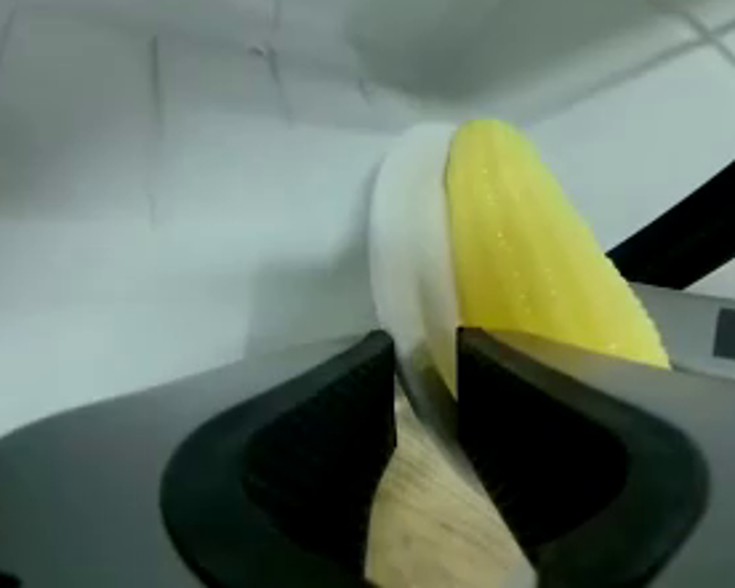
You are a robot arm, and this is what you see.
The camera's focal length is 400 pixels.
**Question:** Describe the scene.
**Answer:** A gripper with two dark, padded fingers is in the foreground, with a yellow, ridged object and a smooth white piece just beyond its fingertips. A pale wood-like surface shows between the fingers. The background is mostly white and blurry, with thin lines and soft shadows.

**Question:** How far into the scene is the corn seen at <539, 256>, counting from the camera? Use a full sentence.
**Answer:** The corn seen at <539, 256> is at a depth of 11.7 cm.

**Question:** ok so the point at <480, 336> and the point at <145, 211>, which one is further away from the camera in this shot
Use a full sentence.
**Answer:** Of the point at <480, 336> and the point at <145, 211>, the more distant from the viewpoint is the point at <145, 211>.

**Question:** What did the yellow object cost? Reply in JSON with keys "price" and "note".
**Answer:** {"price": null, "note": "The photo doesn't show what it cost, so I can't tell."}

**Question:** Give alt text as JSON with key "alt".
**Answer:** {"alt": "Close view of black gripper fingers beside a bumpy yellow object and a smooth white piece, against a pale background"}

